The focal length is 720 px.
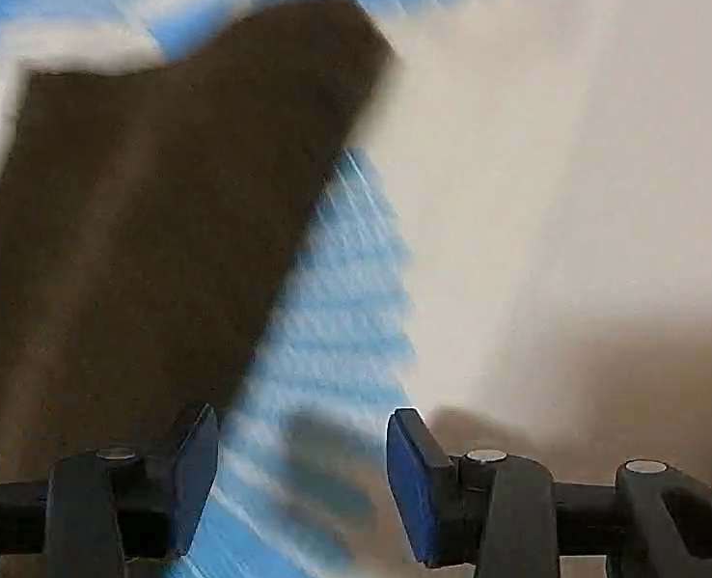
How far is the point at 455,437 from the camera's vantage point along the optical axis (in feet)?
0.54

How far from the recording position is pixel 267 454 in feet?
0.60

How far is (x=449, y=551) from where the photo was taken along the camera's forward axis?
94 millimetres

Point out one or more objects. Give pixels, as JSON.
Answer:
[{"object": "bedspread", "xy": [648, 90]}]

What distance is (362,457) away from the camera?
172 mm

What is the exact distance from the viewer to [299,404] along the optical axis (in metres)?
0.18

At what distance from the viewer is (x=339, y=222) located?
19.9 centimetres

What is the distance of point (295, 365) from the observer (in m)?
0.19
